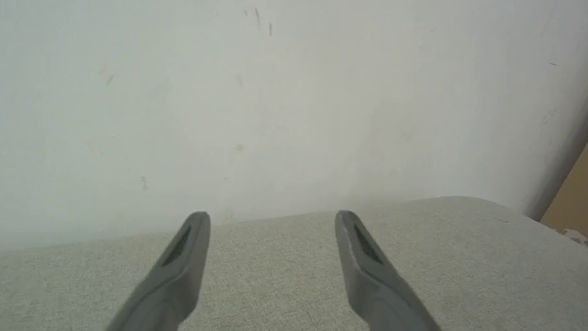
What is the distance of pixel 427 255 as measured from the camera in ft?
1.055

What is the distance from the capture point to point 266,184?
1.624 feet

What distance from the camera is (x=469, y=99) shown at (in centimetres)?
62.3

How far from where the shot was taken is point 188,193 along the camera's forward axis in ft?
1.450

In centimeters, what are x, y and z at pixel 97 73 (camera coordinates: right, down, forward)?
(-20.9, -9.7, 33.4)

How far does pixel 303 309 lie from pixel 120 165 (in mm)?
286

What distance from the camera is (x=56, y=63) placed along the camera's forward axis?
1.032 feet

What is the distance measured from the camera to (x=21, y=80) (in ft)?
1.010

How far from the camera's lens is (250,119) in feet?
1.434

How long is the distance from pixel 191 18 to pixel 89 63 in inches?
4.58

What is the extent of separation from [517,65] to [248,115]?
0.564 metres

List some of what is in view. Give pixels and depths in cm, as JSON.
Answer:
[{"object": "white wall", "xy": [195, 78], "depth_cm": 38.1}]

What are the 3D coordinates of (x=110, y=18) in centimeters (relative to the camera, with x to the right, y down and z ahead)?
(-18.6, -14.9, 31.9)

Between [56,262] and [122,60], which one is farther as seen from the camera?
[122,60]

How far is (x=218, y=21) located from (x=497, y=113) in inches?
23.77

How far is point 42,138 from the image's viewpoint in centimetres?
33.7

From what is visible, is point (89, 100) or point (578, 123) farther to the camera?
point (578, 123)

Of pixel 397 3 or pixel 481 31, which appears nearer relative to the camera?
pixel 397 3
